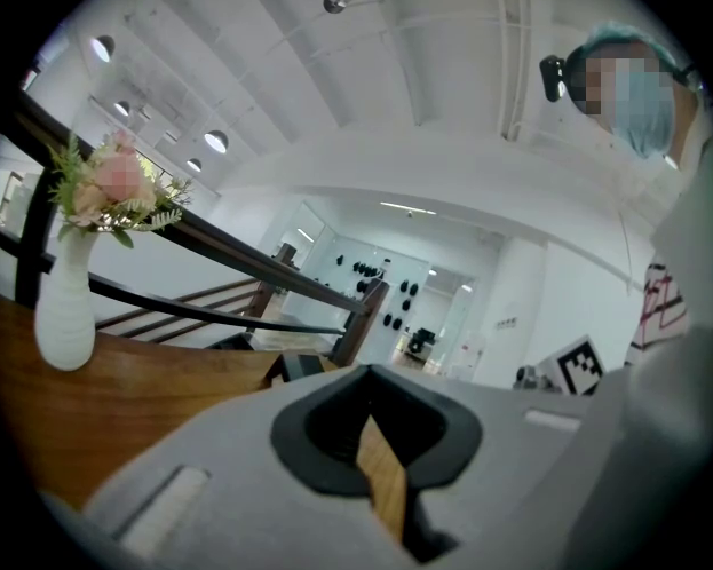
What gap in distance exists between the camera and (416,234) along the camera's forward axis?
3.723 metres

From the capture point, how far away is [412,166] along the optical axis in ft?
5.752

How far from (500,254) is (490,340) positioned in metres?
2.086

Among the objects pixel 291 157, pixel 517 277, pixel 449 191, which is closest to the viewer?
pixel 449 191

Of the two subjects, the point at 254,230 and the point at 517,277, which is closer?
the point at 517,277

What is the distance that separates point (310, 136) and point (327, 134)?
553 millimetres

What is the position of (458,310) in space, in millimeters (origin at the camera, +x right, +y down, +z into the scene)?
(2325, 599, 3586)

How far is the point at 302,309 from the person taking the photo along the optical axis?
14.060ft

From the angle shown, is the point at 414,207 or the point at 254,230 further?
the point at 254,230

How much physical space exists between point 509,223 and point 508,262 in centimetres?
161.1

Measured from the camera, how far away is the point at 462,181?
145.2 cm

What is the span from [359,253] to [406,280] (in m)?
1.343

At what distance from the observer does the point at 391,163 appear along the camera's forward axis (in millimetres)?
1891

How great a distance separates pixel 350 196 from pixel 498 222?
1.805 metres

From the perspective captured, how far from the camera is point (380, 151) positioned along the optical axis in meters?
2.046

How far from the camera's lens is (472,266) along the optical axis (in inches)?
124.60

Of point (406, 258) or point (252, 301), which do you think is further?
point (406, 258)

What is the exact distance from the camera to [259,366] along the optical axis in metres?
0.454

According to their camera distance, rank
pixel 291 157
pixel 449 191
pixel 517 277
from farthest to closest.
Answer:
pixel 291 157
pixel 517 277
pixel 449 191

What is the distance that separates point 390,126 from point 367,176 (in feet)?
4.166

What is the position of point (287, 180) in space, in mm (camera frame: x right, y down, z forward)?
(-1261, -1898, 2752)

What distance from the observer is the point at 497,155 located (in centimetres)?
136.4

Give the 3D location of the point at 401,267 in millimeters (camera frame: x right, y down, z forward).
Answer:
(985, -392, 3726)
